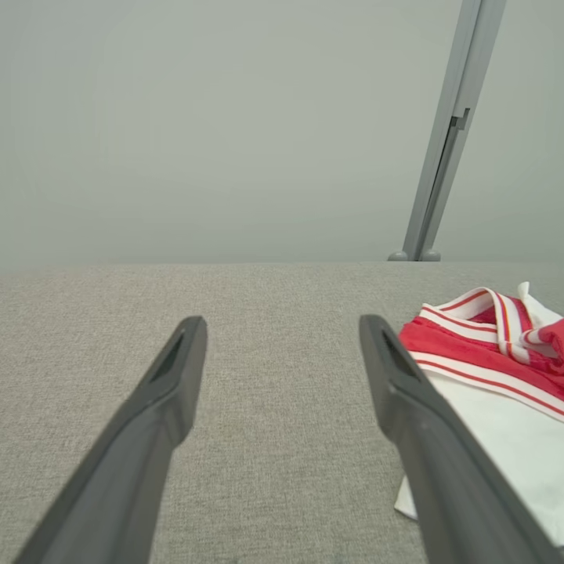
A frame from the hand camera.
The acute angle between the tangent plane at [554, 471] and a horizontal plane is 17°.
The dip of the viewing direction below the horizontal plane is 30°.
